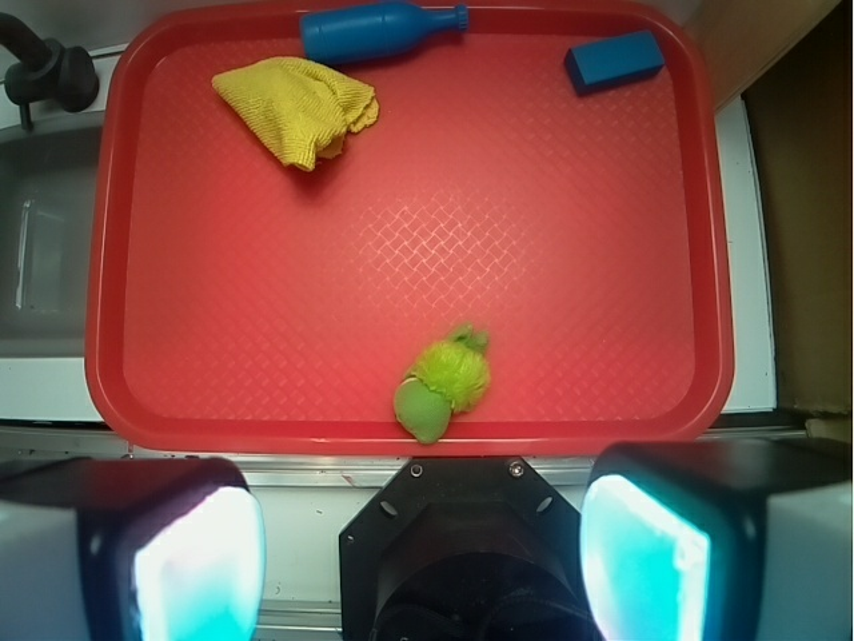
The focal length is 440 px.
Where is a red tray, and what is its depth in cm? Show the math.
Pixel: (402, 433)
Opposite edges: (94, 228), (723, 228)
Span in the image = 723 - 94 = 629 px
True span: about 42.2 cm
Distance = focal length * true span / span in the image = 440 * 42.2 / 629 = 29.5 cm
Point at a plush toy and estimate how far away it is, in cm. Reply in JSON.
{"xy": [443, 385], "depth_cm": 26.1}
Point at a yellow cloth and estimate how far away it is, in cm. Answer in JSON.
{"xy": [296, 108], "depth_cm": 26.7}
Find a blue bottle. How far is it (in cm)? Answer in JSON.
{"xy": [380, 30], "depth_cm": 28.1}
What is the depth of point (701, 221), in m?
0.28
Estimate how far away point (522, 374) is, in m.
0.29
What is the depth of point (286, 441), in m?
0.28
